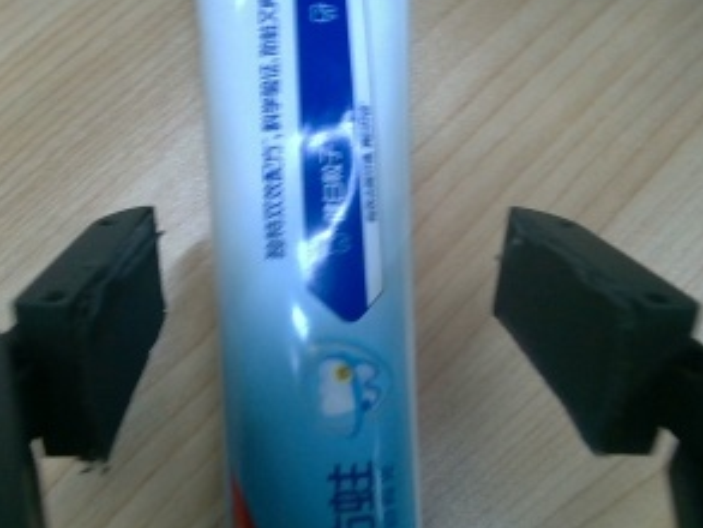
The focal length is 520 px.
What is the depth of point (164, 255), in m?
0.124
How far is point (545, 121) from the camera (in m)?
0.129
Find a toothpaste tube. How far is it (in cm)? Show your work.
Position in the image: (303, 20)
Edge pixels: (217, 251), (408, 247)
Size in the image = sqrt((408 - 217)^2 + (251 - 247)^2) = 191 px
Real size ≈ 3.7 cm
Depth = focal length * real size / size in the image = 520 * 3.7 / 191 = 10.1 cm
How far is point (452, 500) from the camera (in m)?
0.122
